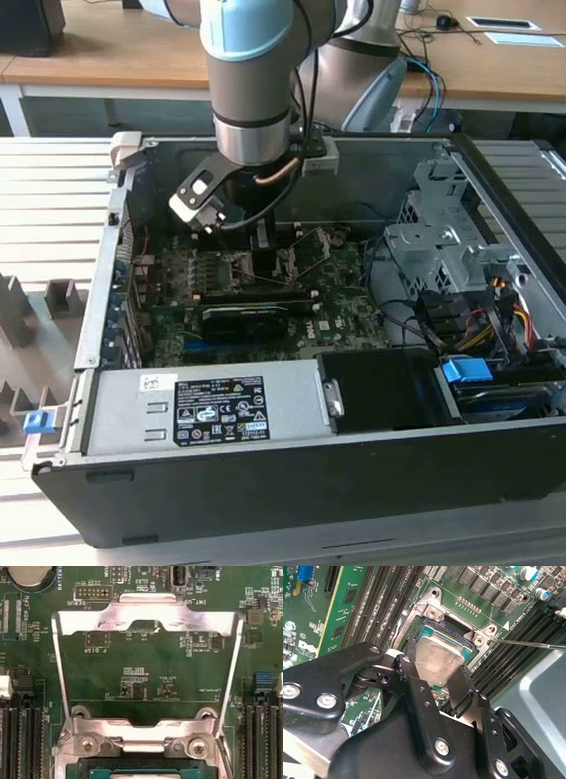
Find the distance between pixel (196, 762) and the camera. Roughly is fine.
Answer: roughly 163 mm
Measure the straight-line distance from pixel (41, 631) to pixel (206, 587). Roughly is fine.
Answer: roughly 76 mm
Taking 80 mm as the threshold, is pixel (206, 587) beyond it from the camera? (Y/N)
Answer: Y
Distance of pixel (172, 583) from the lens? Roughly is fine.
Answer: roughly 164 mm
